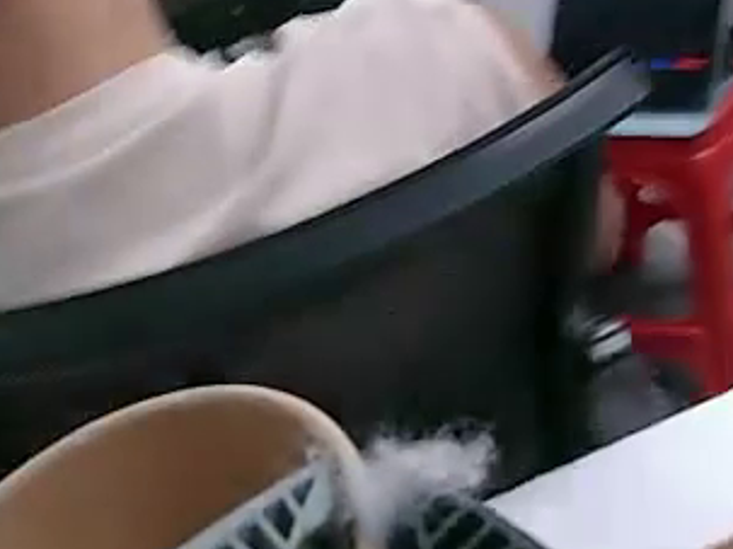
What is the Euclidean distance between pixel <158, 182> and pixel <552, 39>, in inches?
Approximately 43.0 in.
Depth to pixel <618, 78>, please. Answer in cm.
Approximately 56.8 cm.
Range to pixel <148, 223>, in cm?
Approximately 58.9 cm.
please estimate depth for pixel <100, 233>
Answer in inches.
Approximately 23.2 in.
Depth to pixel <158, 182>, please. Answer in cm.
Approximately 58.6 cm.
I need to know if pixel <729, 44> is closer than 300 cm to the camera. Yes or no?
Yes.
